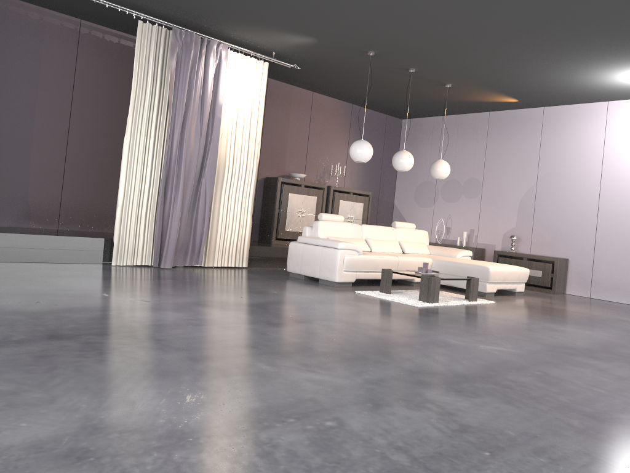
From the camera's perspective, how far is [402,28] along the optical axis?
20.1 ft

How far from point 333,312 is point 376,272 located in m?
2.31

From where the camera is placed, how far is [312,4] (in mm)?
5703

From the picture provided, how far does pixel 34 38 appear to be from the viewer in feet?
21.7

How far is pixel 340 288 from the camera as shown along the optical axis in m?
6.29

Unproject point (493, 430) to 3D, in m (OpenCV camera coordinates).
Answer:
(0.71, 0.88, 2.17)

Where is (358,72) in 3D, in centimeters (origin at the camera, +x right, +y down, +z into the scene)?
(65, -204, 813)

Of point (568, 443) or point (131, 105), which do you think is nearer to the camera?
point (568, 443)

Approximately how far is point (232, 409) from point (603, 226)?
7674 mm

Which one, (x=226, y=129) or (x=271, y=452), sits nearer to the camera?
(x=271, y=452)

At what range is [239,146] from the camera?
7297 mm

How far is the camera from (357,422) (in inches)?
82.8

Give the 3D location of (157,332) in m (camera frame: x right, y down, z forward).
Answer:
(-0.93, 0.73, 3.23)

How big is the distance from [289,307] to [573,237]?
18.9 ft

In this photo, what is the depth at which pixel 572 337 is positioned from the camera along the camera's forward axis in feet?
15.0

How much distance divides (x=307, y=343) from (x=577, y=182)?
22.2 ft

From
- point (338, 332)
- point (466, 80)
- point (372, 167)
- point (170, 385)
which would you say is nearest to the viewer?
point (170, 385)

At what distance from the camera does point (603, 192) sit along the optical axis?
8242 millimetres

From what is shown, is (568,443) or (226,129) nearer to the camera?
(568,443)

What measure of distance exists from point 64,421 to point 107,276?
368 centimetres

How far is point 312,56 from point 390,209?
448 centimetres

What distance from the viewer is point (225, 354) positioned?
2903mm

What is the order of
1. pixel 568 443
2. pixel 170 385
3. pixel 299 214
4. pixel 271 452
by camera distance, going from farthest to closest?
pixel 299 214 > pixel 170 385 > pixel 568 443 > pixel 271 452
